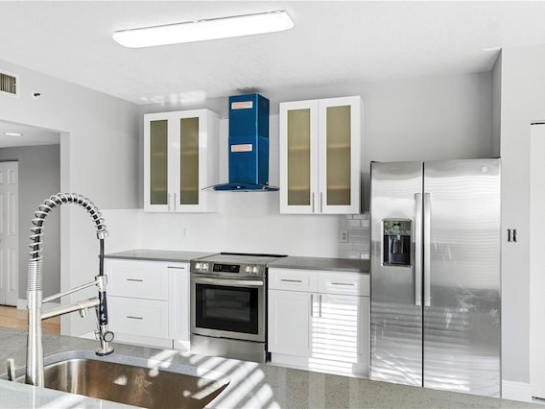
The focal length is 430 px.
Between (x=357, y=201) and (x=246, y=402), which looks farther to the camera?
(x=357, y=201)

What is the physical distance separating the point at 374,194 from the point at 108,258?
9.45 feet

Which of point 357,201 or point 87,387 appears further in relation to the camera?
point 357,201

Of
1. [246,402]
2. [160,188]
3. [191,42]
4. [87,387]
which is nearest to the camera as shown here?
[246,402]

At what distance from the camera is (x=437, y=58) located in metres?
3.52

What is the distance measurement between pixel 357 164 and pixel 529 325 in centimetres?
187

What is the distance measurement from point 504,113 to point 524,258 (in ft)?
3.66

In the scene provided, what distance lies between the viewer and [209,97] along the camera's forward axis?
484cm

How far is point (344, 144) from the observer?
13.3ft

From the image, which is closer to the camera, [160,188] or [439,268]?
[439,268]

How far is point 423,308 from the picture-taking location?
3276 mm

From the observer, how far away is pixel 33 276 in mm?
1179

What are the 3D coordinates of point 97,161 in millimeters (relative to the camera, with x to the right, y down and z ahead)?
(-1860, -454, 4618)

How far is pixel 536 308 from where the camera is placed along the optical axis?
3258 mm

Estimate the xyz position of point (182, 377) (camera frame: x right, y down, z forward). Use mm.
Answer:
(-290, 560, 1404)

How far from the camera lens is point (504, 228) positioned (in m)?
3.31

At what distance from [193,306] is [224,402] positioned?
3192mm

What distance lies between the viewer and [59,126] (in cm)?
412

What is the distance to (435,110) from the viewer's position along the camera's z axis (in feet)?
13.2

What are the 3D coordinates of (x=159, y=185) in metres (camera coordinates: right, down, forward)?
(-1.26, -0.21, 4.84)

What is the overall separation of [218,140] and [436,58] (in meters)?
2.40

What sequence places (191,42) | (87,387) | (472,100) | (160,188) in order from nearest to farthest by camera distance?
(87,387)
(191,42)
(472,100)
(160,188)

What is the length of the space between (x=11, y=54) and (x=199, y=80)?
1.54 m
